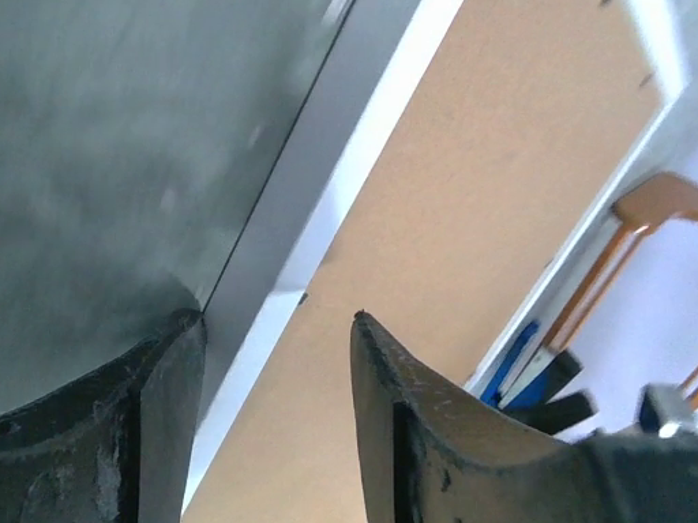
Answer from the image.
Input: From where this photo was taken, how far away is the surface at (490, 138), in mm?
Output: 214 millimeters
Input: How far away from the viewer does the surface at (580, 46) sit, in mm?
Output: 228 millimeters
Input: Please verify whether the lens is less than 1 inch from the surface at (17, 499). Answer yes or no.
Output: No
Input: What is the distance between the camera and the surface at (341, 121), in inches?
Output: 5.1 inches
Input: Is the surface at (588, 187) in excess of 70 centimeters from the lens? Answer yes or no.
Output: No
